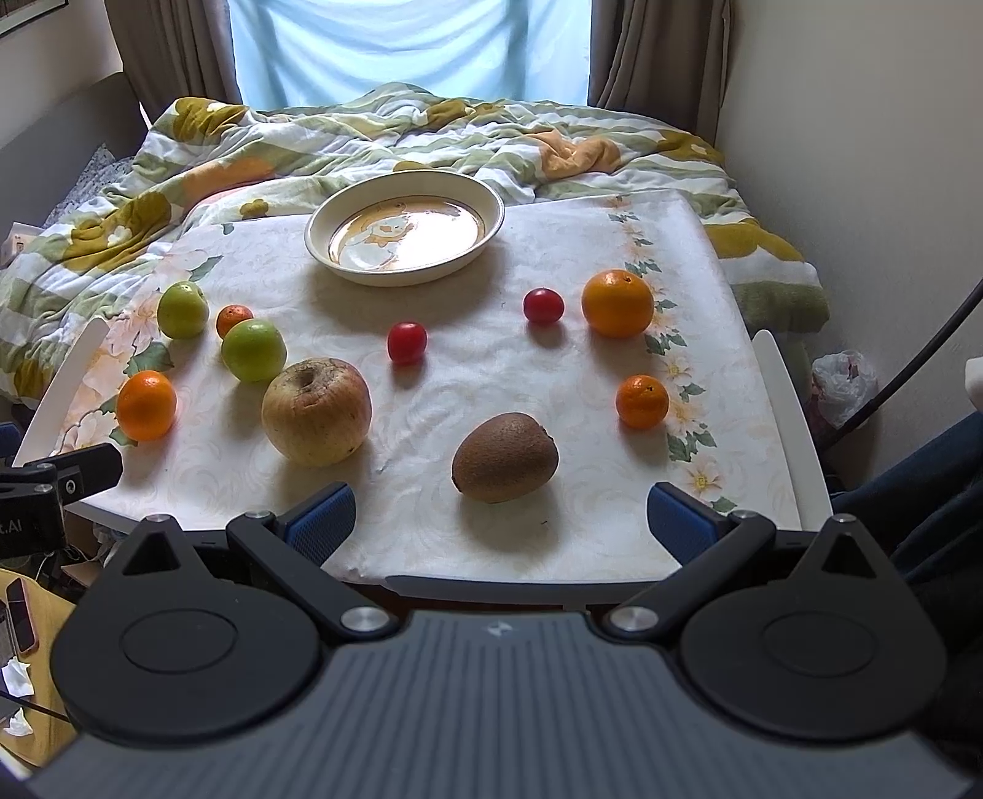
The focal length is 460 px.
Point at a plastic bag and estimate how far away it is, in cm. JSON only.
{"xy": [845, 378], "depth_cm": 66.0}
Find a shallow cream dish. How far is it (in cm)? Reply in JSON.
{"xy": [415, 225], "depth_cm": 45.1}
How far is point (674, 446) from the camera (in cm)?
29.7
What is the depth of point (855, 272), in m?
0.675
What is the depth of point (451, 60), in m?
1.308
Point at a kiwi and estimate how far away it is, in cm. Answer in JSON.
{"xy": [507, 456], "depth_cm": 25.2}
